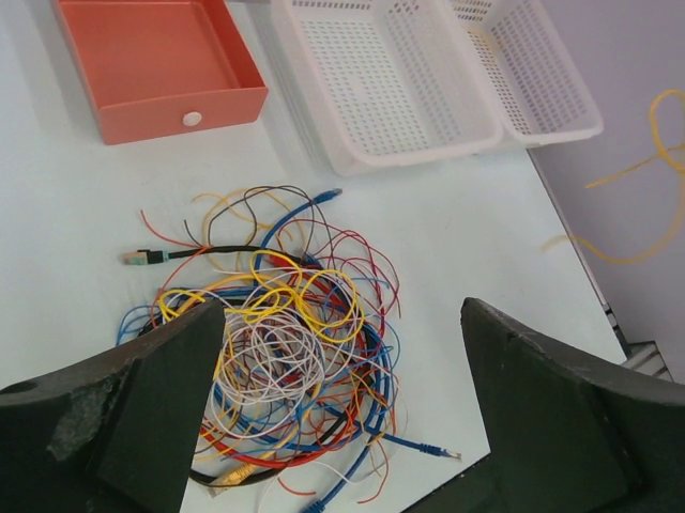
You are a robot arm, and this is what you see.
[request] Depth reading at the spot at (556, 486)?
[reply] About 8.3 cm
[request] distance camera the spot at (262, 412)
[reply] About 42.8 cm
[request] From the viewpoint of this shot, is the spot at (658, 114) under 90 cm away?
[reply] Yes
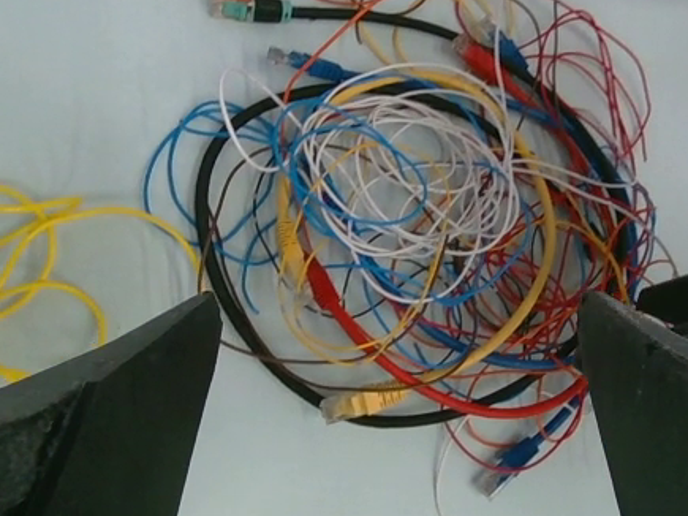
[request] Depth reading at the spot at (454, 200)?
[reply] About 36.4 cm
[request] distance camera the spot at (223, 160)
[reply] About 32.9 cm
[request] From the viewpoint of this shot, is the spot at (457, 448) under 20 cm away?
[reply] No
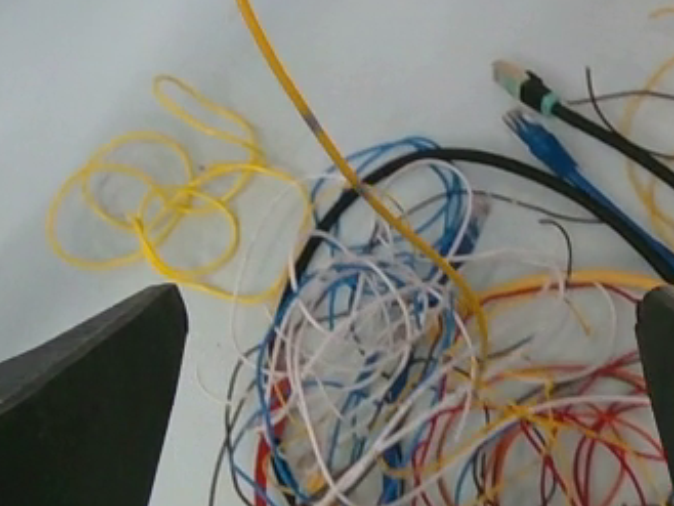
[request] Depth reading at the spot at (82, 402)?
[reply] About 10.9 cm
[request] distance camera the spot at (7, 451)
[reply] About 9.0 cm
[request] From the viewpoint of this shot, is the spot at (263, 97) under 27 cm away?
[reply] No
